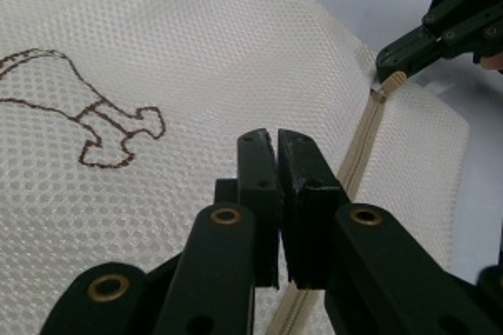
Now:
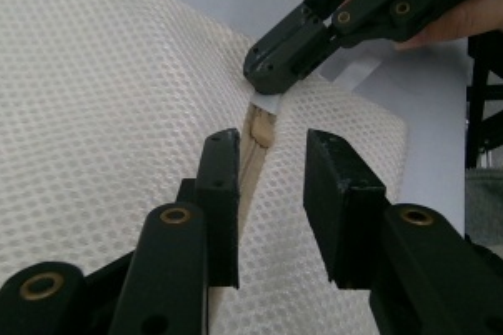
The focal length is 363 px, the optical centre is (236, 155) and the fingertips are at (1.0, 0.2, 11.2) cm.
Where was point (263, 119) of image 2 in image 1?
[379, 100]
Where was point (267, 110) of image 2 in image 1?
[381, 95]
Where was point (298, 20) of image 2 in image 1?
[418, 35]
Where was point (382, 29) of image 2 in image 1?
[475, 44]
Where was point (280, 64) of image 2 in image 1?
[402, 59]
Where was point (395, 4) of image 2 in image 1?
[486, 28]
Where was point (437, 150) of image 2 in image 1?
[487, 163]
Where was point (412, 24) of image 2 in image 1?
[496, 43]
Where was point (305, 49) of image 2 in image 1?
[421, 52]
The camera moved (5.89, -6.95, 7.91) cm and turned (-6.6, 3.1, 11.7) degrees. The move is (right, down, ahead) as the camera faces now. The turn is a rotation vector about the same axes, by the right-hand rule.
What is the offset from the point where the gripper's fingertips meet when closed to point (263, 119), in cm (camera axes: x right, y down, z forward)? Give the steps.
Same point in image 1: (379, 100)
Lens distortion: small
Without the rotation = (379, 100) rotated by (6.6, -3.1, -11.7) degrees = (342, 32)
Disparity in y = 32 − 119 = -87 px
Pixels from centre = 32 − 155 = -123 px
Depth = (focal length × move down − pixels from centre × move ahead) ÷ disparity = (363 × (-6.95) − (-123) × 7.91) ÷ (-87) = (-2522.85 − (-972.93)) ÷ (-87) = -1549.92 ÷ (-87) = 17.8 cm
Right of the camera = (x − centre x) × depth ÷ focal length = (263 − 236) × 17.8 ÷ 363 = 1.3 cm
Down from the camera = (y − centre y) × depth ÷ focal length = (119 − 155) × 17.8 ÷ 363 = -1.8 cm
From the fingertips = (right, down, depth) − fingertips = (1.3, -1.8, 17.8) − (1.0, 0.2, 11.2) = (0.3, -2.0, 6.6) cm
If I closed now, would that point be between the fingertips? no
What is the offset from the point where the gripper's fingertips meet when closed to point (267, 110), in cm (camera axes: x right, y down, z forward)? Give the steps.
Same point in image 1: (381, 95)
Lens distortion: small
Without the rotation = (381, 95) rotated by (6.6, -3.1, -11.7) degrees = (343, 26)
Disparity in y = 26 − 110 = -84 px
Pixels from centre = 26 − 155 = -129 px
Depth = (focal length × move down − pixels from centre × move ahead) ÷ disparity = (363 × (-6.95) − (-129) × 7.91) ÷ (-84) = (-2522.85 − (-1020.39)) ÷ (-84) = -1502.46 ÷ (-84) = 17.9 cm
Right of the camera = (x − centre x) × depth ÷ focal length = (267 − 236) × 17.9 ÷ 363 = 1.5 cm
Down from the camera = (y − centre y) × depth ÷ focal length = (110 − 155) × 17.9 ÷ 363 = -2.2 cm
From the fingertips = (right, down, depth) − fingertips = (1.5, -2.2, 17.9) − (1.0, 0.2, 11.2) = (0.5, -2.4, 6.7) cm
If I closed now, would that point be between the fingertips? no
